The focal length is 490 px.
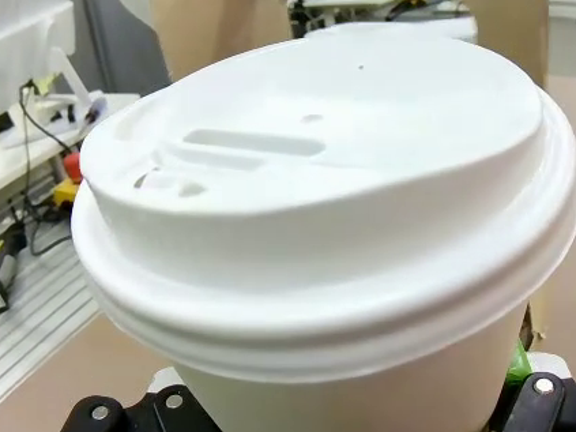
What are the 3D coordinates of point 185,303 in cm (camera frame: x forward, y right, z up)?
(6.2, -1.3, -1.1)

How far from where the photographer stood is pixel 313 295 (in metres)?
0.059

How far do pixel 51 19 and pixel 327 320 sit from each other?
1022mm

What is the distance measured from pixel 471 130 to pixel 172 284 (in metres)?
0.045

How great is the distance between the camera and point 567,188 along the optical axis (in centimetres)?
6.3

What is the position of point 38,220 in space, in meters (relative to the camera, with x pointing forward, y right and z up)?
(0.792, -0.434, -0.011)

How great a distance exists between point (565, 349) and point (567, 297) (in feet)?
0.145

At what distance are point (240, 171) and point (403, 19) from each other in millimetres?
2013

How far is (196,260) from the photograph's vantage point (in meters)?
0.062

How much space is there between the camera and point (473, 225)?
0.194 feet

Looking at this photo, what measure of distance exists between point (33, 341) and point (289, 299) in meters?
0.595

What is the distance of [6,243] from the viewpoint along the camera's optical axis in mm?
710

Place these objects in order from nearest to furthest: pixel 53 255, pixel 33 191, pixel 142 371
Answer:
1. pixel 142 371
2. pixel 53 255
3. pixel 33 191

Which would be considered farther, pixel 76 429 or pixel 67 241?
pixel 67 241

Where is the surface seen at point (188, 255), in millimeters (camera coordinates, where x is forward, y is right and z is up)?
(62, -13, -5)

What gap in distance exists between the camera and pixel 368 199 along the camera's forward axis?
5.6 cm

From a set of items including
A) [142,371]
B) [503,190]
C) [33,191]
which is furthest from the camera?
[33,191]

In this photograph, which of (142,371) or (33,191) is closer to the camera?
(142,371)

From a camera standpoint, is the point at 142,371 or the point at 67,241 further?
the point at 67,241

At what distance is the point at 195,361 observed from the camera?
0.064m

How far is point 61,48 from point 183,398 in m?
1.056

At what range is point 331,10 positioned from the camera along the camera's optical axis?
6.621 feet

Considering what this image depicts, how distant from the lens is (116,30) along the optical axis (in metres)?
3.022
